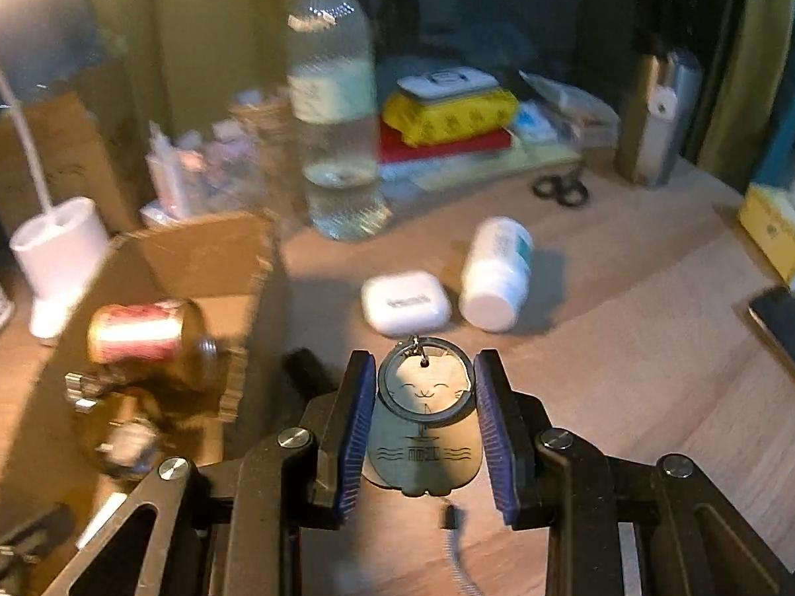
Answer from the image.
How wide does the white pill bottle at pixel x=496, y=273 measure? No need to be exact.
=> about 4 cm
